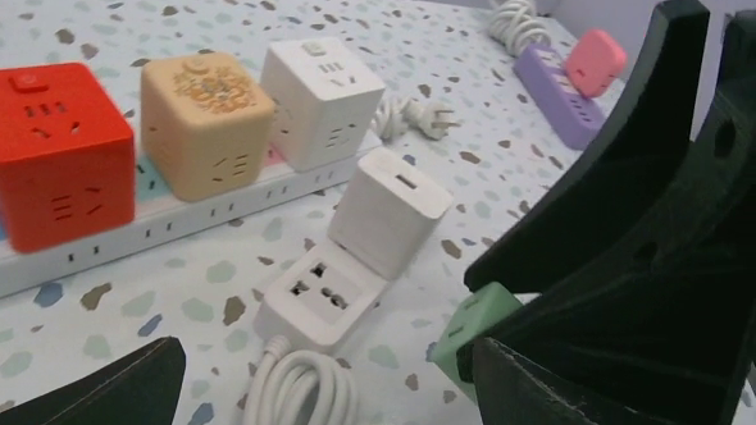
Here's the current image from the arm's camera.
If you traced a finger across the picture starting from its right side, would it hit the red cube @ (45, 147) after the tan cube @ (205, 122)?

yes

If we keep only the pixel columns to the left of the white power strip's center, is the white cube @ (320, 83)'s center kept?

no

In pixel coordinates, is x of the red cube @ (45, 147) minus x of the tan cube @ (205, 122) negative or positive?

negative

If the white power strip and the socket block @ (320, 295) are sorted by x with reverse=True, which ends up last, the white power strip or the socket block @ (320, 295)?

the white power strip

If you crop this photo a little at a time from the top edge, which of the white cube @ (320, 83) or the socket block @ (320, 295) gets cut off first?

the white cube

